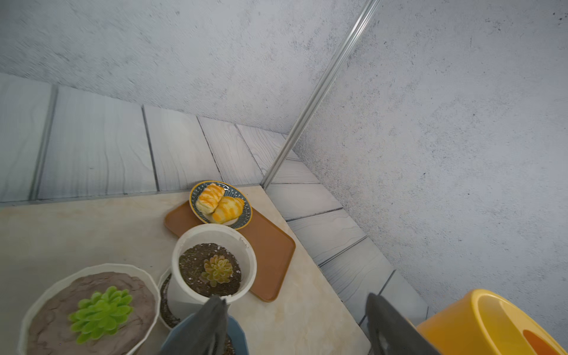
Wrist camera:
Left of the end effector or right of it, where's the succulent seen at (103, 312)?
left
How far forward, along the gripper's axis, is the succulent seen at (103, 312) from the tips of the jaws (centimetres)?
10.8
